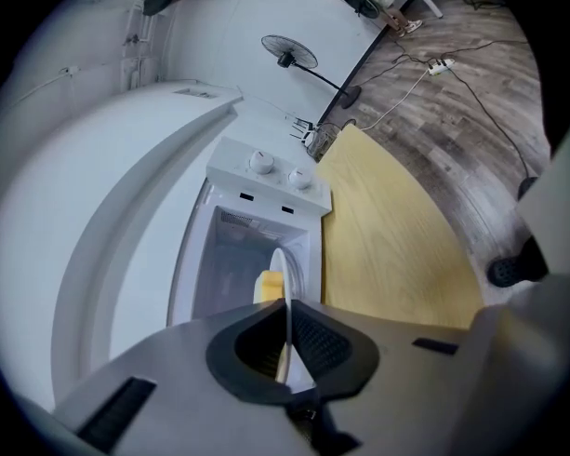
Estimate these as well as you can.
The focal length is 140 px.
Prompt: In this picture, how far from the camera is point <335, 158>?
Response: 0.338 m.

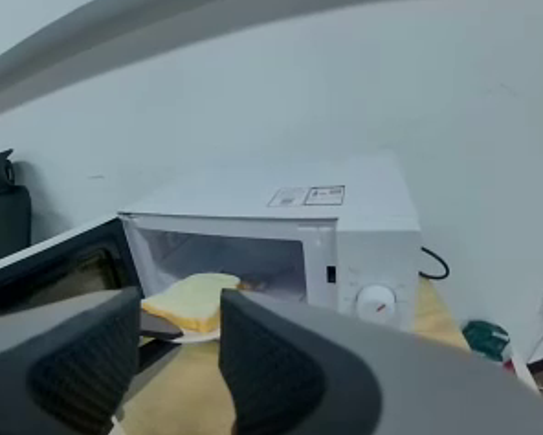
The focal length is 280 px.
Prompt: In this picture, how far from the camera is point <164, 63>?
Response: 0.655 m.

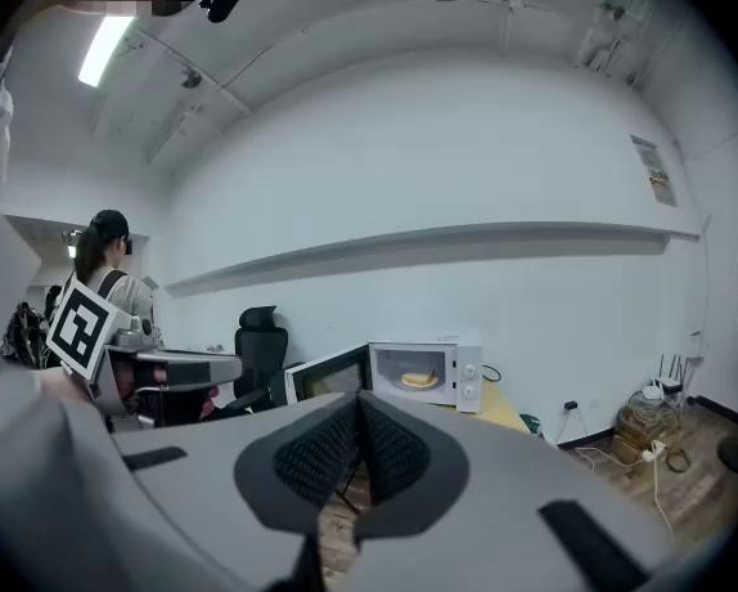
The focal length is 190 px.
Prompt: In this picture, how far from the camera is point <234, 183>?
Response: 1.323 m.

